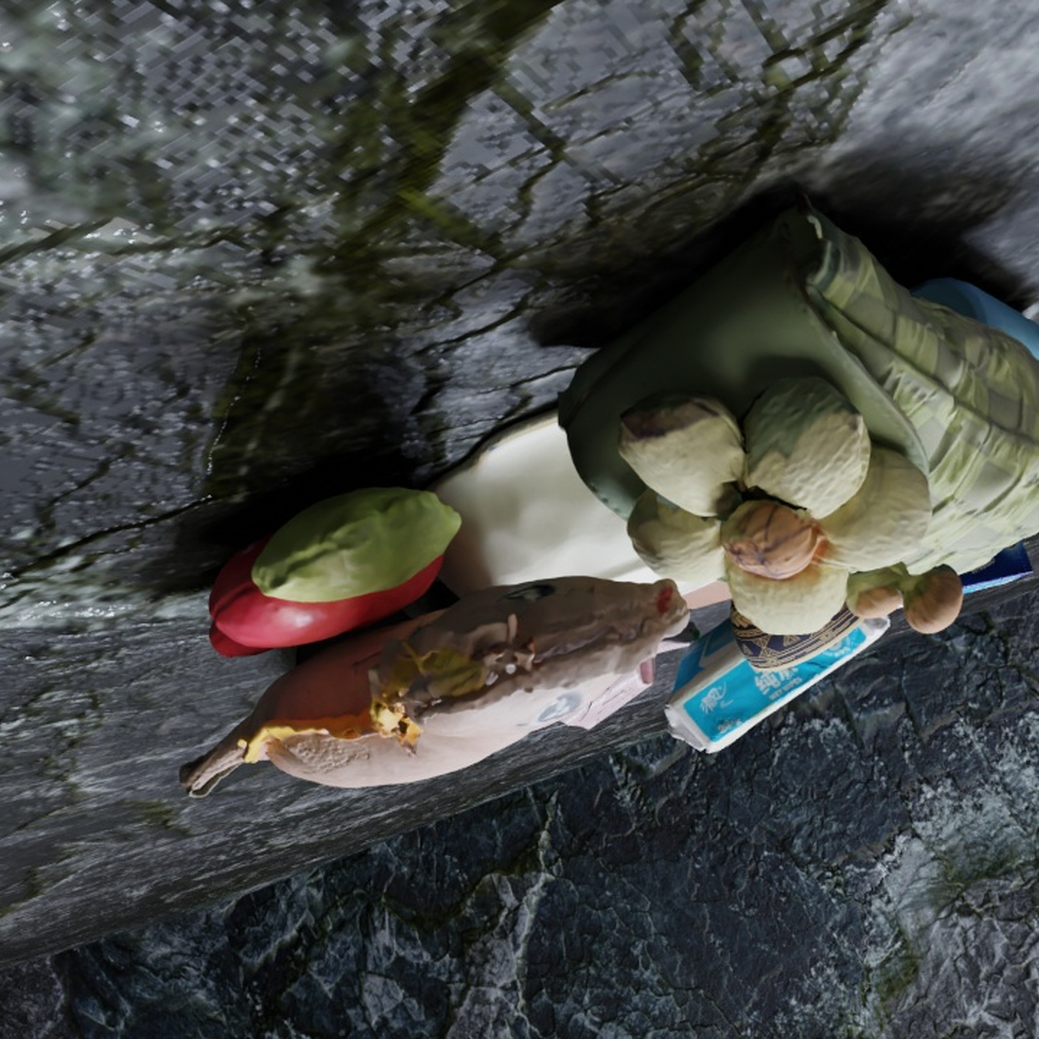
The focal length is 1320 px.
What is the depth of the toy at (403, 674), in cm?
47.0
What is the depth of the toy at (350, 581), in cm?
50.3
